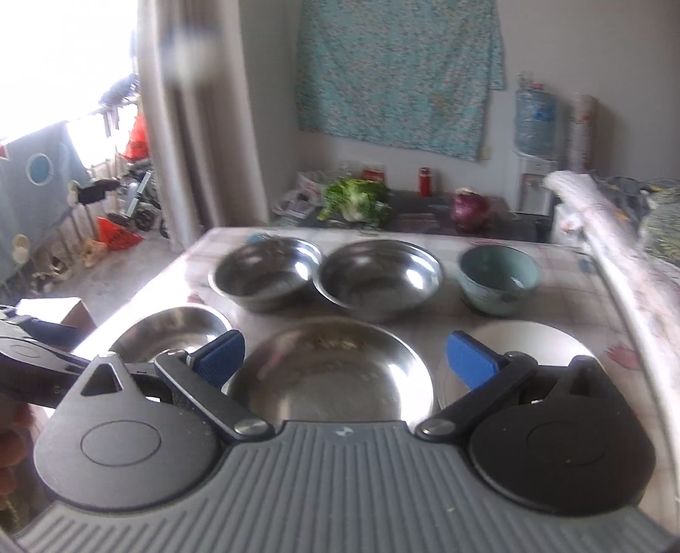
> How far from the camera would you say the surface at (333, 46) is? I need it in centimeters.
175.5 centimeters
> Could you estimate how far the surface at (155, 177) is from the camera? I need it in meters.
1.441 meters
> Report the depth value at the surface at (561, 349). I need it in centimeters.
27.5 centimeters
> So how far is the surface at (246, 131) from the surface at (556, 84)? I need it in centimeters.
190.7 centimeters
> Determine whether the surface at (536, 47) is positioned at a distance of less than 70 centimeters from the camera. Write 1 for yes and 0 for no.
0
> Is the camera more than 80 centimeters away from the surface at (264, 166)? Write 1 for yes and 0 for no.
1
